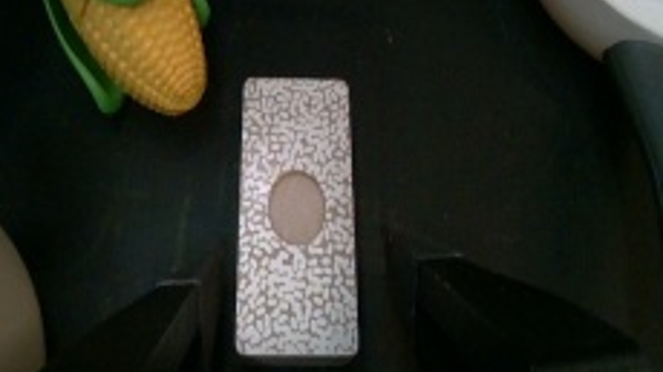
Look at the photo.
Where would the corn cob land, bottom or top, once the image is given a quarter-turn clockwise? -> top
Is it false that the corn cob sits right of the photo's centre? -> yes
